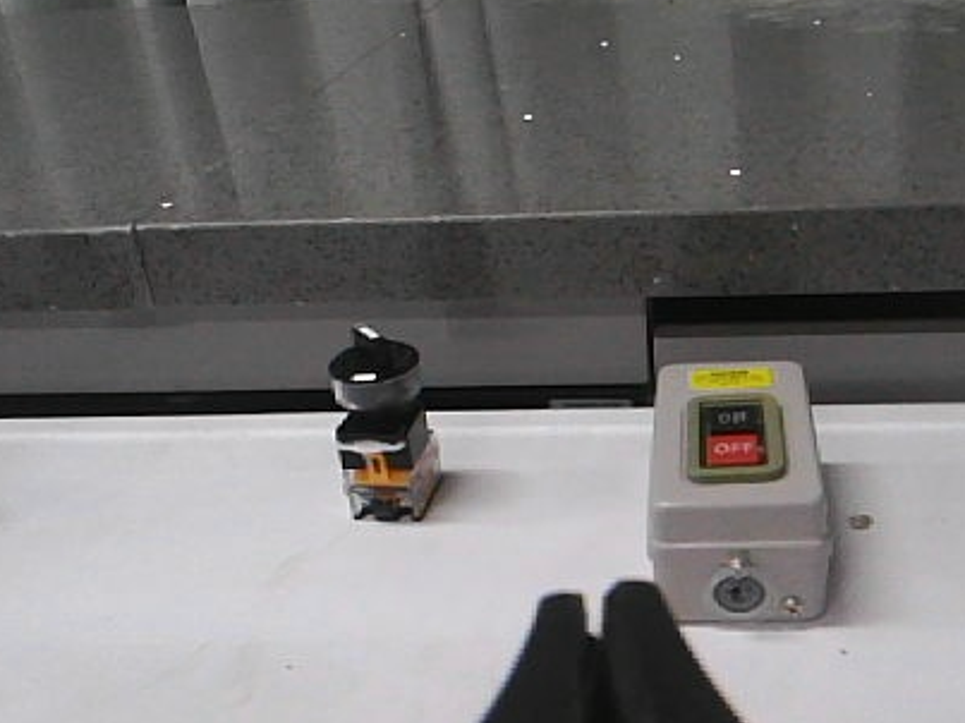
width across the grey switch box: 56 mm
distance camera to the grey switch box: 378 mm
